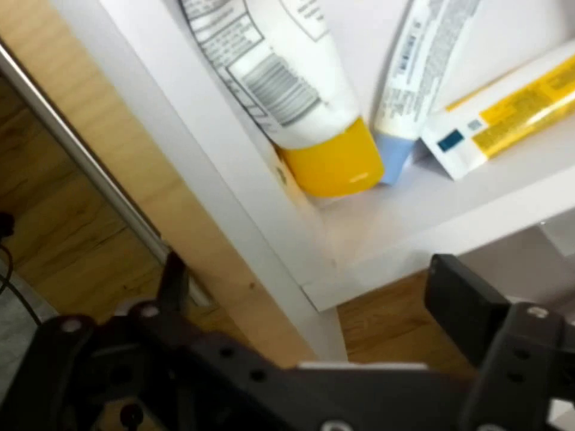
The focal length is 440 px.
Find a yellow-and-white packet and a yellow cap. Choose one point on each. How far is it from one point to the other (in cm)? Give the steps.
Yellow-and-white packet: at (522, 108), depth ≈ 17.2 cm
Yellow cap: at (333, 161), depth ≈ 16.8 cm
Offset in the image plane ≈ 7.7 cm
Depth offset = 17.2 − 16.8 = 0.4 cm
Straight-line distance = √(offset in the image plane² + depth offset²) = √(7.7² + 0.4²) = 7.7 cm
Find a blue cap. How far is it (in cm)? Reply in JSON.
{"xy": [394, 155], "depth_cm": 18.3}
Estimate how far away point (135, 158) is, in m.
0.133
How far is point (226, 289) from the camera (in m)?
0.154
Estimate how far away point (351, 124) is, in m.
0.165
